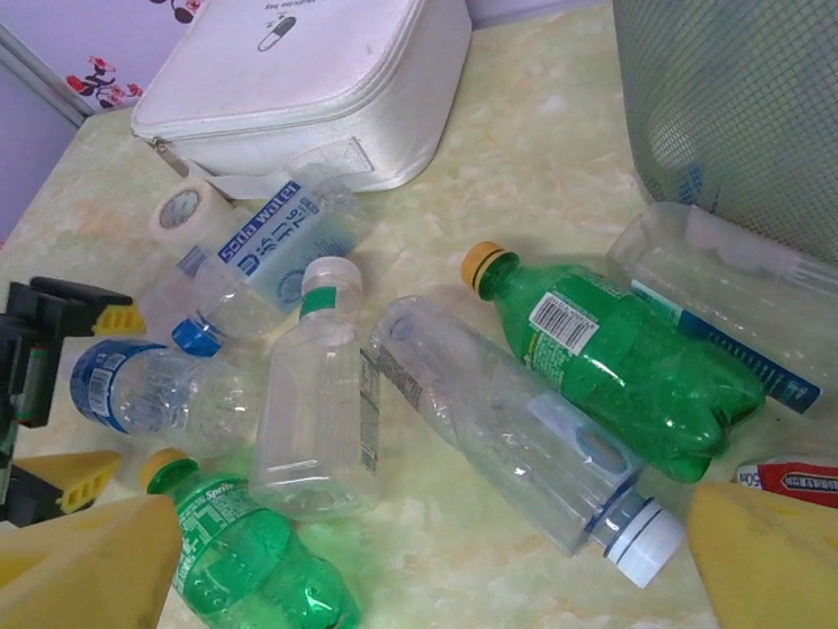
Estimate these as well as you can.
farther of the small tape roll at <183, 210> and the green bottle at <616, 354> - the small tape roll
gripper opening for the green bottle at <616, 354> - 5.7 centimeters
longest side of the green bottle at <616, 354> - 15.6 centimeters
